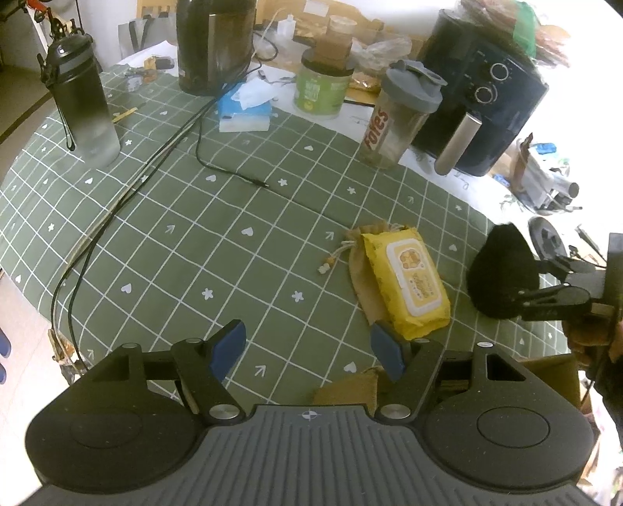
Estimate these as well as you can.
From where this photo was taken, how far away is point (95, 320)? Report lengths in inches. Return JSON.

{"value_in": 10.9}

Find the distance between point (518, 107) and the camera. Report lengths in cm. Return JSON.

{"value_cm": 35.3}

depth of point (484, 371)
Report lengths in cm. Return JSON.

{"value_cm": 6.5}

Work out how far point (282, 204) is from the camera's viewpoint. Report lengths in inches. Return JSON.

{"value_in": 15.8}

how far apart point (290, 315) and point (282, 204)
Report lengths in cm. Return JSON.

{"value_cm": 15.8}

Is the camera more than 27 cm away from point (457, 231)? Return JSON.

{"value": true}

